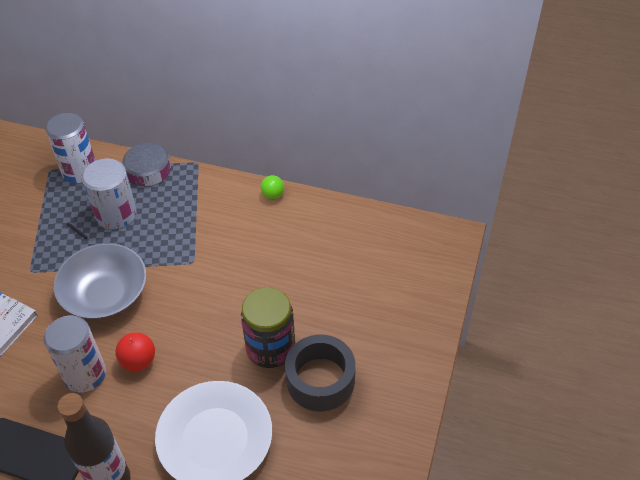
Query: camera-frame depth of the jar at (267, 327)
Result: I'd estimate 1.24 m.
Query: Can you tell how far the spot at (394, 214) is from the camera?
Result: Looks like 1.52 m.
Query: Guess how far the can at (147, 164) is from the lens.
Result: It's roughly 1.55 m from the lens.
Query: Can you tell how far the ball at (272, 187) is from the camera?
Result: 1.51 m.
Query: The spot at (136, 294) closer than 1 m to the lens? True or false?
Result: false
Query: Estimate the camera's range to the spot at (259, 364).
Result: Around 1.32 m.
